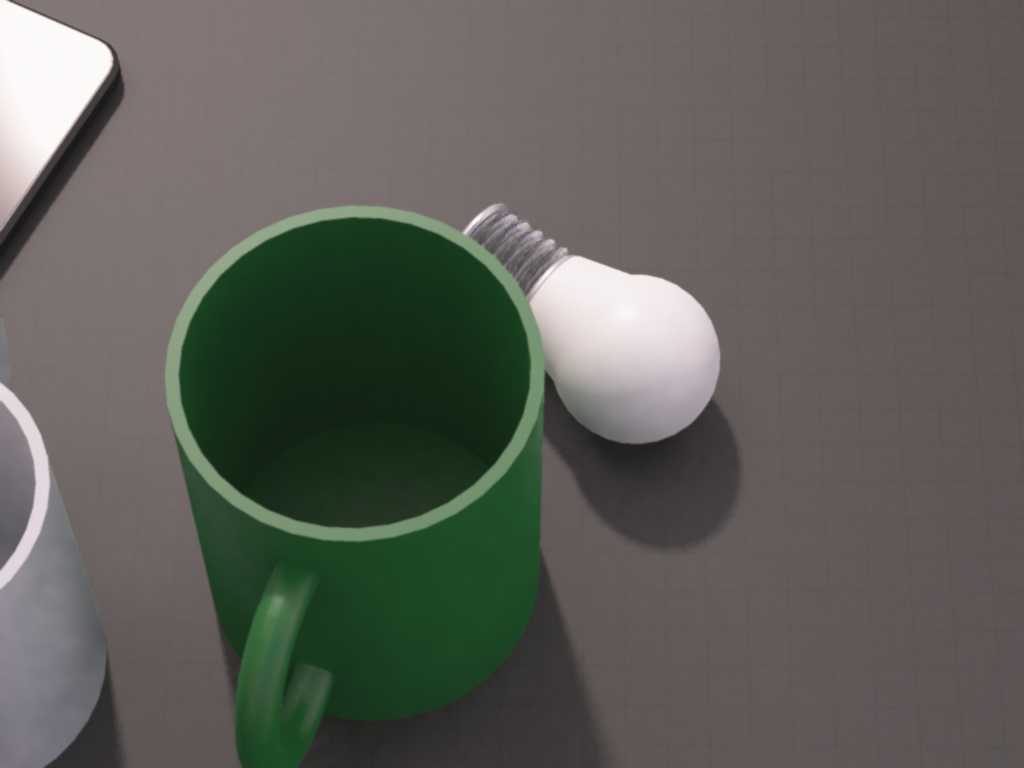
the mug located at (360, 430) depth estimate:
72.3 centimetres.
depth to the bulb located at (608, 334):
69.4 centimetres.
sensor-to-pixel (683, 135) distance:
76.9 centimetres.
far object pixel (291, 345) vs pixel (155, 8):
Pixel (155, 8).
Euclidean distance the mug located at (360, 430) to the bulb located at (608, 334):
7.3 centimetres.
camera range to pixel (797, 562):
71.0 centimetres.
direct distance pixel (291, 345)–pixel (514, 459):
9.3 centimetres.
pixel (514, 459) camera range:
60.5 centimetres.
